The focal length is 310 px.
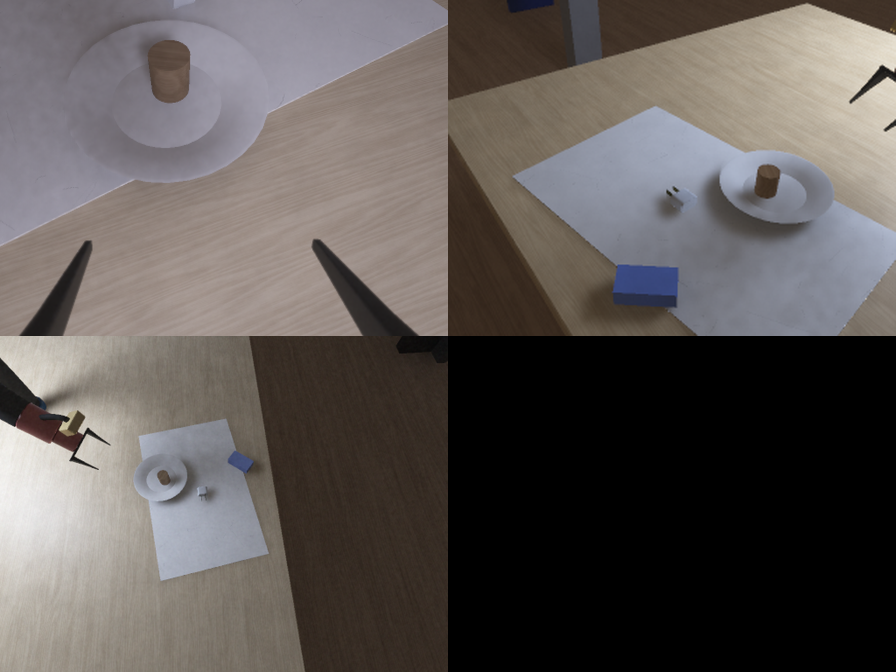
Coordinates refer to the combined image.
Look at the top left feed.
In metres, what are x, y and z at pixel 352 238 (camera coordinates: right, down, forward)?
(0.086, 0.049, 0.234)

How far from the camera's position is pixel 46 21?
0.291 m

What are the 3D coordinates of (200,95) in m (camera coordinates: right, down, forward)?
(-0.023, -0.063, 0.266)

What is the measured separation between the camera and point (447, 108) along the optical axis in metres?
0.299

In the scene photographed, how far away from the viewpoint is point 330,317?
8.24 inches

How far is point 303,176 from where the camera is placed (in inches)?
9.88

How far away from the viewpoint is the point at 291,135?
0.267 meters

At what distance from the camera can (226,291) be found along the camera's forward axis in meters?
0.206

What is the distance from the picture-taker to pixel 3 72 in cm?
25.6

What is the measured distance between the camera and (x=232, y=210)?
0.759ft

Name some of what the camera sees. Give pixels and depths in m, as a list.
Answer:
- cylinder (170, 70): 0.225 m
- plate (155, 127): 0.246 m
